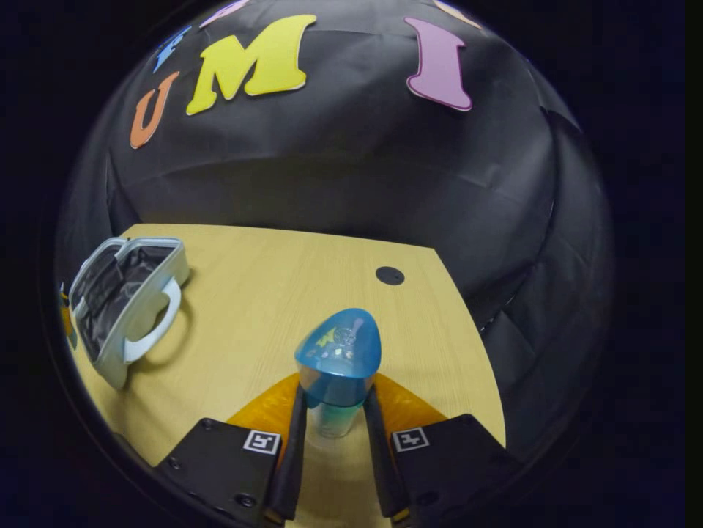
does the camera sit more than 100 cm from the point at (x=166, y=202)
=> no
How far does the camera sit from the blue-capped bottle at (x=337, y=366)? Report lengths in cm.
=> The camera is 8.6 cm from the blue-capped bottle at (x=337, y=366).
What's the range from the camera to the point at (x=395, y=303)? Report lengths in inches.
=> It's about 14.4 in away.
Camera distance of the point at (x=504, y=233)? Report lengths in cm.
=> Somewhere near 53.1 cm.
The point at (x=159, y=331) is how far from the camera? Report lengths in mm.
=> Roughly 184 mm.
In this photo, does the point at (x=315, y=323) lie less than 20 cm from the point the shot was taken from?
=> no
